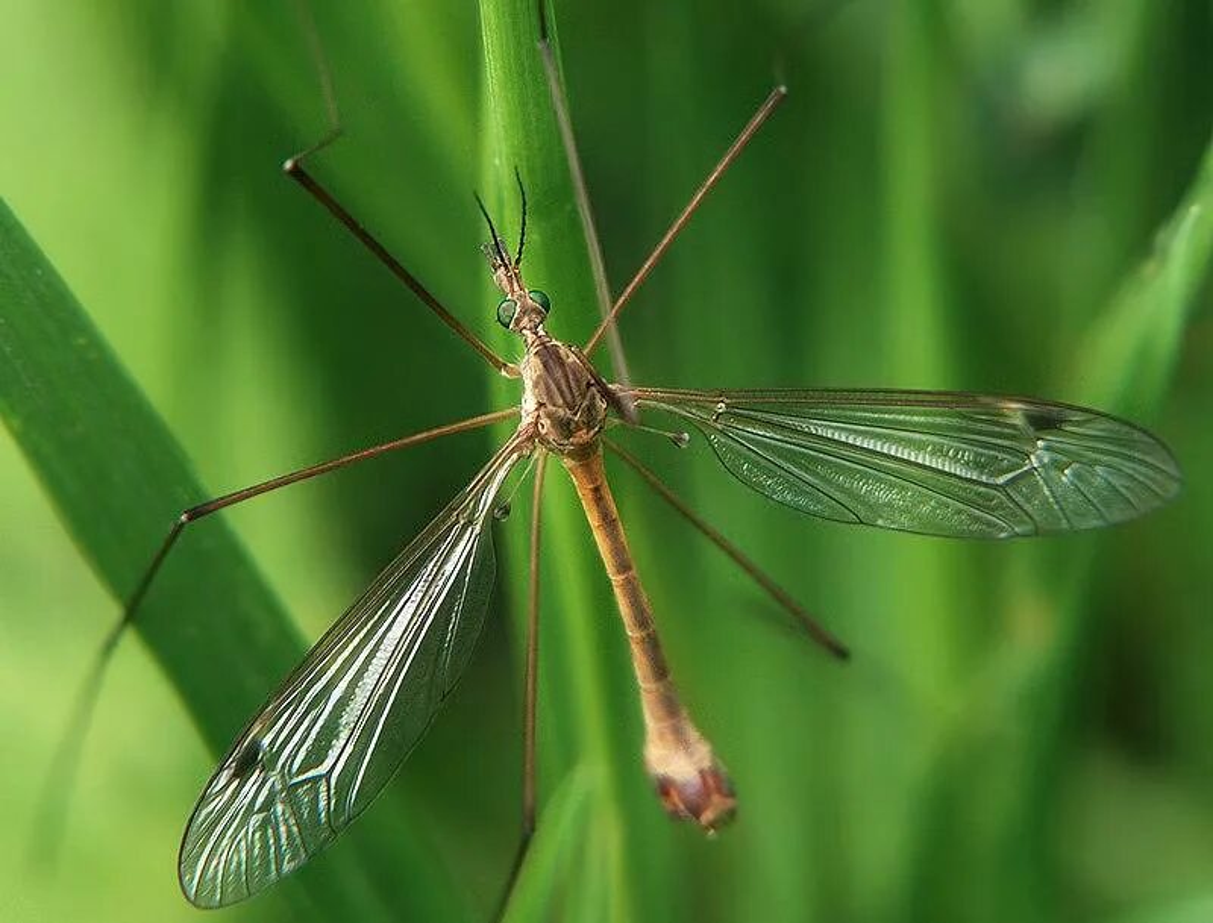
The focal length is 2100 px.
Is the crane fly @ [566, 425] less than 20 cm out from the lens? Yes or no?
yes
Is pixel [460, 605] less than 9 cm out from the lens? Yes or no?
yes
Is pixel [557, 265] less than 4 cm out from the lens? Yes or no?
no
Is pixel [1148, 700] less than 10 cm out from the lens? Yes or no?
yes
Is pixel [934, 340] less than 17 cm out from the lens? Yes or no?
yes
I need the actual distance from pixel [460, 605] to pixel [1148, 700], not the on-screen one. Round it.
3 cm
